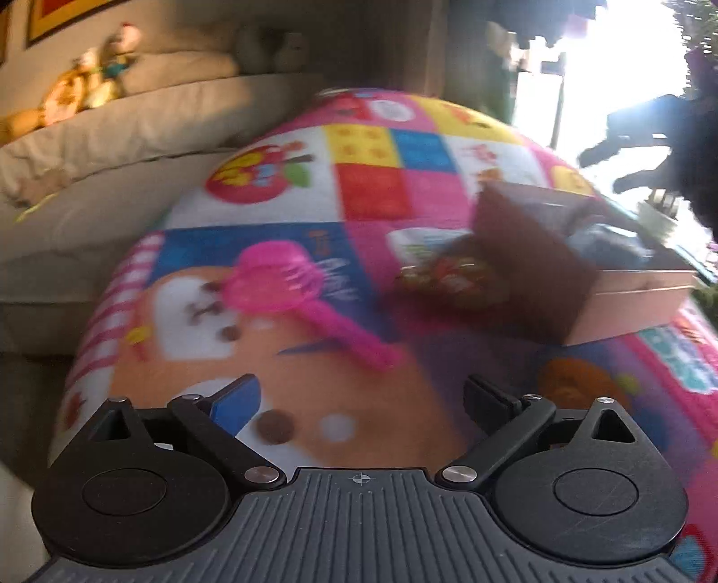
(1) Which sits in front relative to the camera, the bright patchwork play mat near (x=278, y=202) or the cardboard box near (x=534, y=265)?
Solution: the cardboard box
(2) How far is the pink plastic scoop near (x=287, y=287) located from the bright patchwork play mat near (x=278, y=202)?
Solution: approximately 16.0 cm
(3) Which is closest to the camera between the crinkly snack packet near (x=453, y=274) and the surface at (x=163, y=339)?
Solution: the surface at (x=163, y=339)
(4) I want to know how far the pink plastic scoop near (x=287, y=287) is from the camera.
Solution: approximately 24.4 cm
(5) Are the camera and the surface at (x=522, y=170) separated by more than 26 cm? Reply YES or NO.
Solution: YES
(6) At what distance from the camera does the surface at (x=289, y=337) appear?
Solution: approximately 21.9 cm
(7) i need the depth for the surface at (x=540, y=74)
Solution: approximately 215.2 cm
